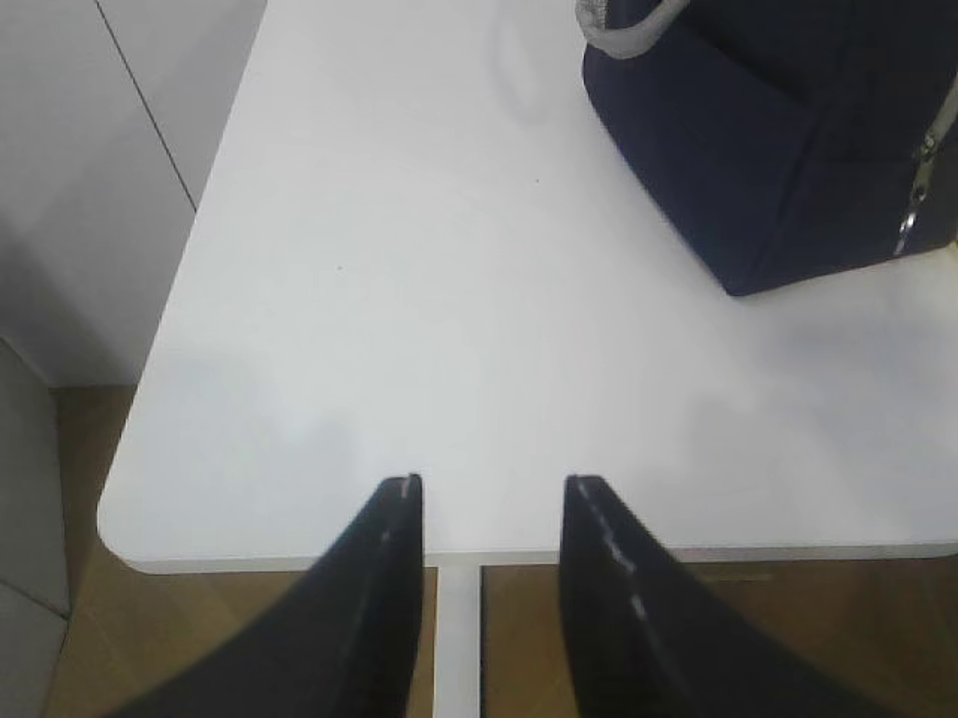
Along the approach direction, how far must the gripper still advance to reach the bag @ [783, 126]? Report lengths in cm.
Approximately 24.9 centimeters.
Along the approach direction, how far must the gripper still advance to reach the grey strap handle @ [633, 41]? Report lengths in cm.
Approximately 28.9 centimeters.
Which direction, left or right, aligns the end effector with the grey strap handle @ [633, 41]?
Going by the photo, right.
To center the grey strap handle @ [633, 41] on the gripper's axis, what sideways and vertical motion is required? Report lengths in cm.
You'd move 7.0 centimeters right and 8.0 centimeters up.
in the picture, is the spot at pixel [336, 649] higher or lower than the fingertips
The spot at pixel [336, 649] is lower in the picture.
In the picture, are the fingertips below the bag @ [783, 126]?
Yes.
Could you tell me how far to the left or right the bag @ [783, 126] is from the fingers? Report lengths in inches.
My estimate is 5.2 inches right.
